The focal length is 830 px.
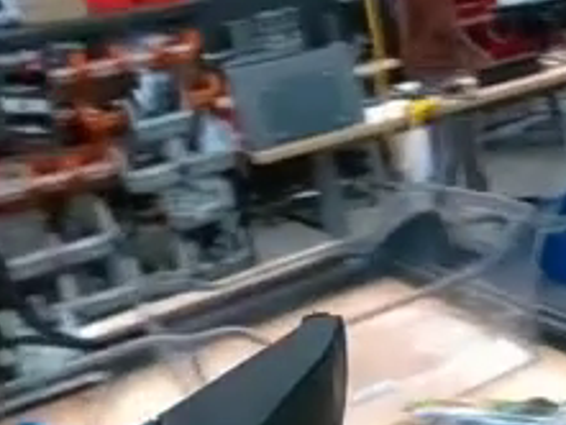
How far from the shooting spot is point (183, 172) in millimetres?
2333

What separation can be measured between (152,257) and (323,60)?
746mm

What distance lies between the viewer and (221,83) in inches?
95.43

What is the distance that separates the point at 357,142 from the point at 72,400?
1824 mm

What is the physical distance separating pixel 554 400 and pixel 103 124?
6.466ft

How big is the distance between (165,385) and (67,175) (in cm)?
168.5

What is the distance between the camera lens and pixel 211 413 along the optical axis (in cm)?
7.8

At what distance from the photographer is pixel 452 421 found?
1.569 ft

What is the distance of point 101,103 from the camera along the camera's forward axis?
7.624 ft

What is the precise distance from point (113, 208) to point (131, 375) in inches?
68.11

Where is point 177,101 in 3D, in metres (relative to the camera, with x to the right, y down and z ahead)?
(-0.269, -0.302, 2.346)

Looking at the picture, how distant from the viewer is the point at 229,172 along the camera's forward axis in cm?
239.6

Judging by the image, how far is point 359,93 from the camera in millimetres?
2493

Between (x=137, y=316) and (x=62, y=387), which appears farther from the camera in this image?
(x=137, y=316)

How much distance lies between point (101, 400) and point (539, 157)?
3.86 m

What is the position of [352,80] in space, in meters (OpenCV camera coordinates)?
(0.213, -0.393, 2.482)

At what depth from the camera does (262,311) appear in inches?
31.21

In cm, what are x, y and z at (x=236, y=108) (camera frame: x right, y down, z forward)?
(-11.6, -29.2, 240.5)

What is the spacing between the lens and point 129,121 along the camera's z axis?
231.3 centimetres
